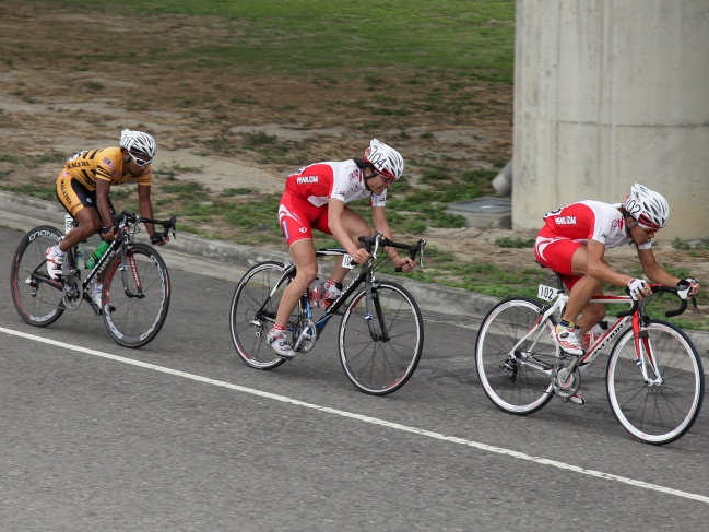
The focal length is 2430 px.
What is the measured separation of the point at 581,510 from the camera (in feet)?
41.9

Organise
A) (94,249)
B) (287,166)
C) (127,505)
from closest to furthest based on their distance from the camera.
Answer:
1. (127,505)
2. (94,249)
3. (287,166)

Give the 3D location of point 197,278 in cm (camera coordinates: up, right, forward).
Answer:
(-12, -157, 2419)

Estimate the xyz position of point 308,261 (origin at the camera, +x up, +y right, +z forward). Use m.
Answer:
(0.03, -0.33, 17.38)

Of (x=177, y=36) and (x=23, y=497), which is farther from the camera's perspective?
(x=177, y=36)

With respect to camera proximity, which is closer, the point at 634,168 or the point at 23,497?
the point at 23,497

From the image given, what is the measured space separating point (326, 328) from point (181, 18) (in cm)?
4828

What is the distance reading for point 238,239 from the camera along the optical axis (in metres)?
26.2

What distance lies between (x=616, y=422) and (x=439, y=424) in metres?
1.26

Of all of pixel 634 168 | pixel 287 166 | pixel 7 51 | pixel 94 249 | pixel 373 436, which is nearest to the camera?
pixel 373 436

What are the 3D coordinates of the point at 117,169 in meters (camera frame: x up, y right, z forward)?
(0.75, -1.85, 18.95)

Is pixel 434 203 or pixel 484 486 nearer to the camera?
pixel 484 486

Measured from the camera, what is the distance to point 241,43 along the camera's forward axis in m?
59.0

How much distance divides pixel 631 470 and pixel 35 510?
149 inches

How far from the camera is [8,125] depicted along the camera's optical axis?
3805 centimetres

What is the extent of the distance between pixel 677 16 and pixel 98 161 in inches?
341

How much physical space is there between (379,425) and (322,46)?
142 feet

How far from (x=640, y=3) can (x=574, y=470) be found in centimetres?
1221

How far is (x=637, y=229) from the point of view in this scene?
15.4 m

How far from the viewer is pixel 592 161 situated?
86.9 feet

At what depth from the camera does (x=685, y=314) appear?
21.1 meters

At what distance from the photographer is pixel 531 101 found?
27445 mm

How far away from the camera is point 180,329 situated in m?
20.4
